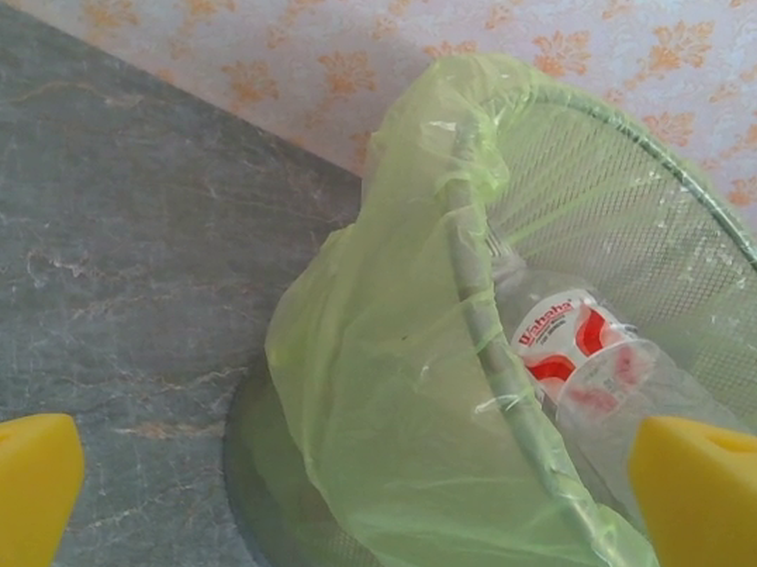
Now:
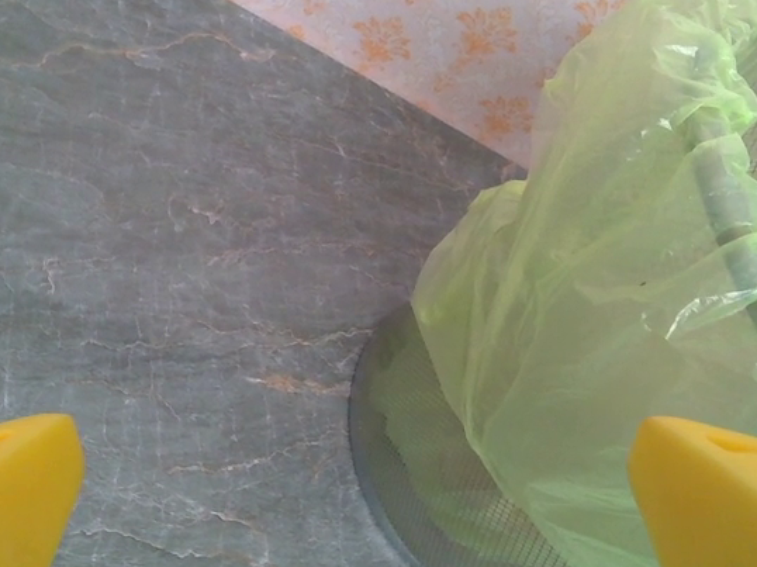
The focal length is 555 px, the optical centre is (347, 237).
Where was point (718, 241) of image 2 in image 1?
[456, 299]
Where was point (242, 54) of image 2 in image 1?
[107, 100]
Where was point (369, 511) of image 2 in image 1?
[246, 547]
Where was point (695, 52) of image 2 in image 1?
[455, 127]
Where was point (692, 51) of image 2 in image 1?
[452, 126]
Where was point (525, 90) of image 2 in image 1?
hidden
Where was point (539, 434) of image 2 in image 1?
[349, 470]
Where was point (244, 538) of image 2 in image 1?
out of view
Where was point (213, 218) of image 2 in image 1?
[77, 271]
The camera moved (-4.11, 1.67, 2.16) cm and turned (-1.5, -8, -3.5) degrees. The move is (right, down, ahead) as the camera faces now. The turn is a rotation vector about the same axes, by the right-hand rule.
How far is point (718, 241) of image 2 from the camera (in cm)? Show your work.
In image 1: (456, 299)
Lens distortion: small
Corrected for the turn = (456, 299) rotated by (1.5, 8, 3.5) degrees = (535, 296)
Parallax in x = 535 - 718 = -183 px
Pixels from centre = 535 - 347 = 188 px
Depth = (focal length * move right - pixels from centre * move ahead) / parallax = (555 * (-4.11) - 188 * 2.16) / (-183) = (-2281.05 - 406.08) / (-183) = -2687.13 / (-183) = 14.7 cm
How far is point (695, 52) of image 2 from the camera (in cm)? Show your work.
In image 1: (455, 127)
Lens distortion: small
Corrected for the turn = (455, 127) rotated by (1.5, 8, 3.5) degrees = (546, 117)
Parallax in x = 546 - 695 = -149 px
Pixels from centre = 546 - 347 = 199 px
Depth = (focal length * move right - pixels from centre * move ahead) / parallax = (555 * (-4.11) - 199 * 2.16) / (-149) = (-2281.05 - 429.84) / (-149) = -2710.89 / (-149) = 18.2 cm
